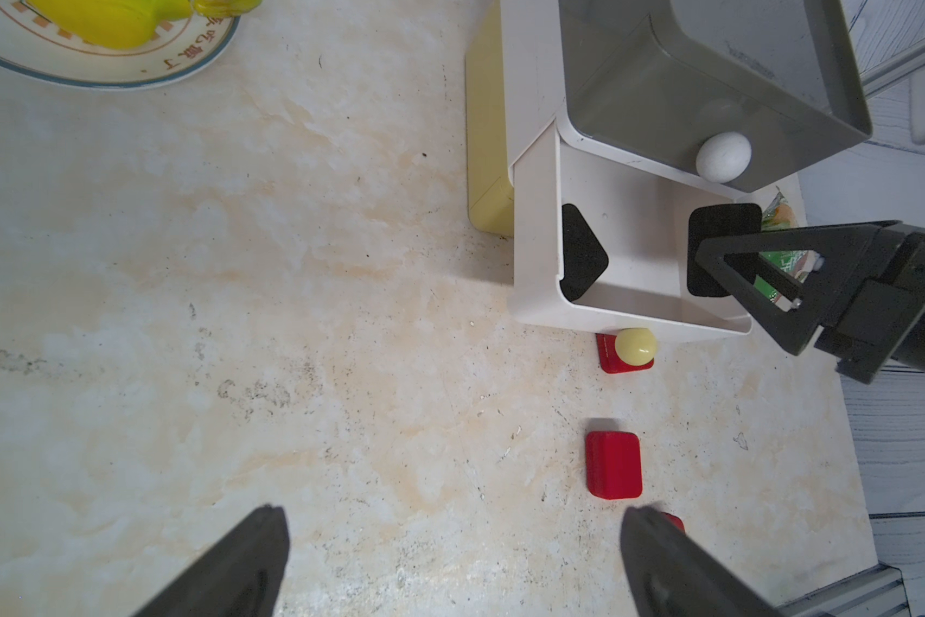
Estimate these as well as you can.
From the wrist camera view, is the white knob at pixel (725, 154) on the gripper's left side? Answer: No.
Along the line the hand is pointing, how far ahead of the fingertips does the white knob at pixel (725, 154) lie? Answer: Looks like 17.9 centimetres.
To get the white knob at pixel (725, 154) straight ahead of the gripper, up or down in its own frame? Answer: Shift up.
